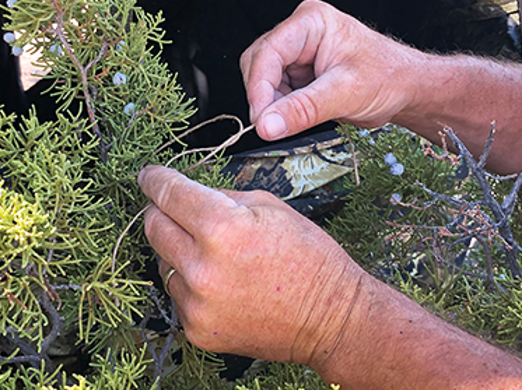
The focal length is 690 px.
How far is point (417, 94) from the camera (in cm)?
72.2
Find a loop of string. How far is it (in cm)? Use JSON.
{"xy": [189, 168], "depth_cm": 59.0}
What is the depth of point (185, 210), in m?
0.509
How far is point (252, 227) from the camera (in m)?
0.507
